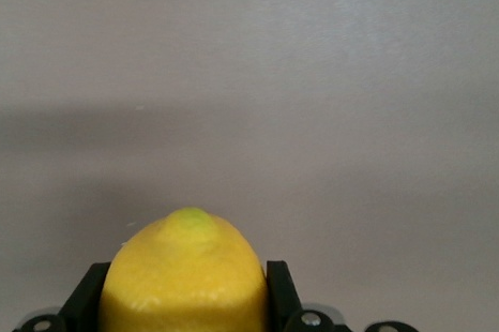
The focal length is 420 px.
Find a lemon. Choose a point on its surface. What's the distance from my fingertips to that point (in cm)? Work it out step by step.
Where the fingertips would meet: at (188, 280), depth ≈ 16.4 cm
Lemon: at (183, 304), depth ≈ 11.9 cm
Forward = object depth - fingertip depth = 11.9 - 16.4 = -4.5 cm
Right of the fingertips ≈ 0.2 cm
Down from the fingertips ≈ -0.9 cm
Distance = sqrt(forward^2 + right^2 + down^2) = sqrt((-4.5)^2 + 0.2^2 + (-0.9)^2) = 4.6 cm
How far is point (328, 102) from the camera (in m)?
0.282
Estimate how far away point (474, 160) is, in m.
0.290
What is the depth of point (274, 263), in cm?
15.2
